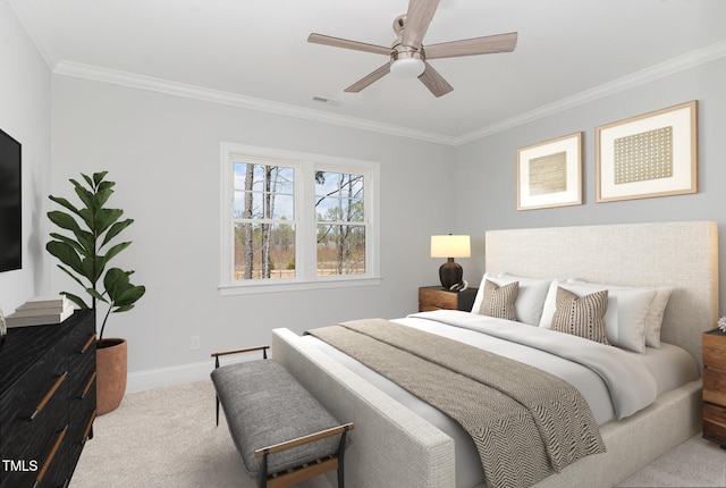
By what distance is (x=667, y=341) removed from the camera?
2.83m

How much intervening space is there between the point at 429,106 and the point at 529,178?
1.32 m

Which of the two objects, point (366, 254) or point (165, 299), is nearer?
point (165, 299)

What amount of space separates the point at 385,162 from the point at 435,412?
333 centimetres

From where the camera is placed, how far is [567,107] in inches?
145

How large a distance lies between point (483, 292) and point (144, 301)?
2994mm

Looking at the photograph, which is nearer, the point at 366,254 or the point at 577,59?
the point at 577,59

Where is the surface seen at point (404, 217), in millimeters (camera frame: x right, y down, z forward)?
(503, -324, 4633)

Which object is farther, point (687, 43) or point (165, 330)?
point (165, 330)

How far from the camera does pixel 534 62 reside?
295cm

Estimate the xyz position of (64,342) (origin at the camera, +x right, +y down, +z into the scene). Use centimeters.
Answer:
(-138, 45, 176)

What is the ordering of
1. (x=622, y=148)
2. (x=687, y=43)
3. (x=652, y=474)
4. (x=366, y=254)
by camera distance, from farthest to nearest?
1. (x=366, y=254)
2. (x=622, y=148)
3. (x=687, y=43)
4. (x=652, y=474)

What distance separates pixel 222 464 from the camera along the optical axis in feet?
7.09

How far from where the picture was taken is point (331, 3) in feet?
7.38

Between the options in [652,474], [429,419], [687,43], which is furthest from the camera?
[687,43]

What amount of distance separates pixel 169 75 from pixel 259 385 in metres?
2.67

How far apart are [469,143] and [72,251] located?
424 centimetres

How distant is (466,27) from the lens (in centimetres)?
247

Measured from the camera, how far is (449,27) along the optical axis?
8.12 ft

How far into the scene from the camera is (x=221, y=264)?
359 centimetres

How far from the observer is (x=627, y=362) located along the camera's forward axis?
2174 millimetres

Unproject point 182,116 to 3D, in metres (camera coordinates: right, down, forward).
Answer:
(-1.63, -1.15, 3.43)

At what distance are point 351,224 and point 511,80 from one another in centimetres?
215
